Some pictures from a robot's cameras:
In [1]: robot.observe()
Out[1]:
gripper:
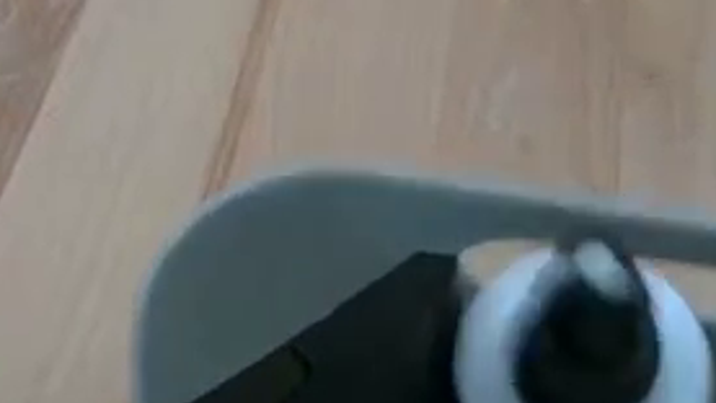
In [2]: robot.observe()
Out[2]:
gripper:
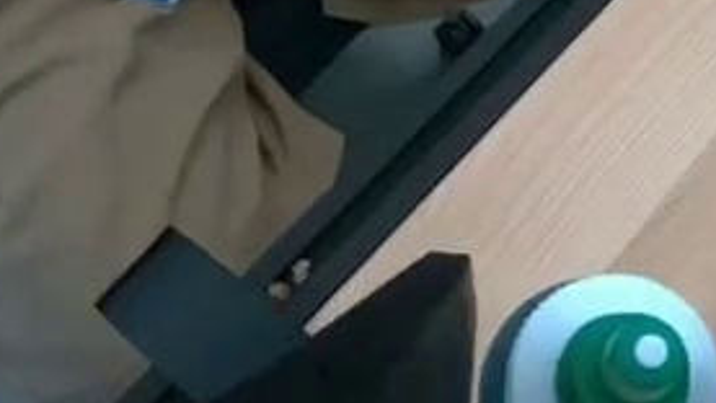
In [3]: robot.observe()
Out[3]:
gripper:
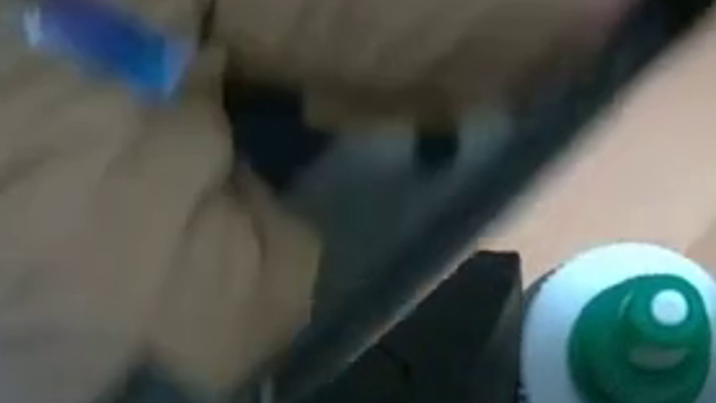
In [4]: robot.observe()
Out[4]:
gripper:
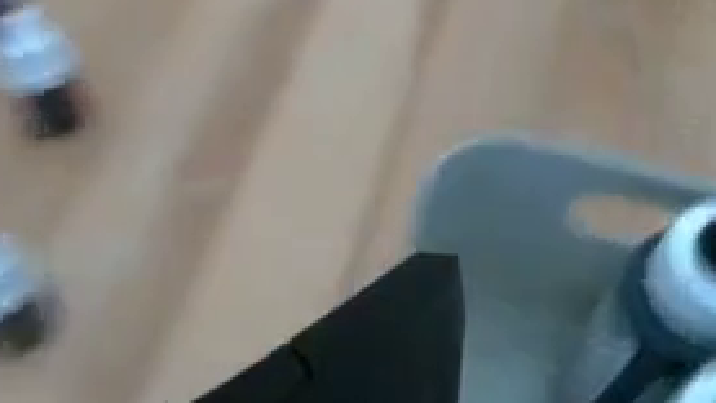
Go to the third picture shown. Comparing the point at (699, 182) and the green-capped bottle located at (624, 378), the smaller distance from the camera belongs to the green-capped bottle located at (624, 378).
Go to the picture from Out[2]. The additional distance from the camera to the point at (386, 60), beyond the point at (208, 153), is 47.8 centimetres.
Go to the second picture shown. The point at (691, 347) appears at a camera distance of 9.7 centimetres.
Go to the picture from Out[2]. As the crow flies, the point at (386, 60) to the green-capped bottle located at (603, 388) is 85.7 centimetres.
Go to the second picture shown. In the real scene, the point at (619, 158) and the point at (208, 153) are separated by 28.8 centimetres, point to point.
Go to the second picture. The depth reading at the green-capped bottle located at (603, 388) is 9.4 centimetres.
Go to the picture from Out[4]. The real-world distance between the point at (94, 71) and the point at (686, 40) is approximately 22.7 centimetres.
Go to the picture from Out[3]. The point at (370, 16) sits 59.2 centimetres from the camera.
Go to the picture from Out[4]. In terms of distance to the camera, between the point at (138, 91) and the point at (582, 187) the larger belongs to the point at (138, 91).
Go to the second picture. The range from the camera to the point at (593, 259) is 19.5 centimetres.
